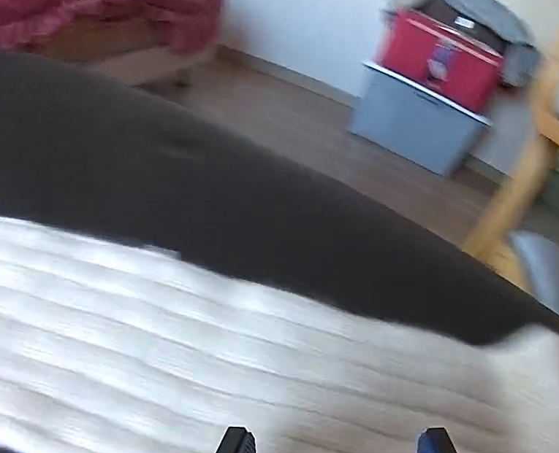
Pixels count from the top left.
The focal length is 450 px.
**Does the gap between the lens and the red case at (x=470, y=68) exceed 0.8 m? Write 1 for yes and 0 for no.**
1

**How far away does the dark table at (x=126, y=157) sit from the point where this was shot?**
around 0.27 m

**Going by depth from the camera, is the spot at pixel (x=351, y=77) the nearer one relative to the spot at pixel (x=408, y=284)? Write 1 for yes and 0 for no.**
0

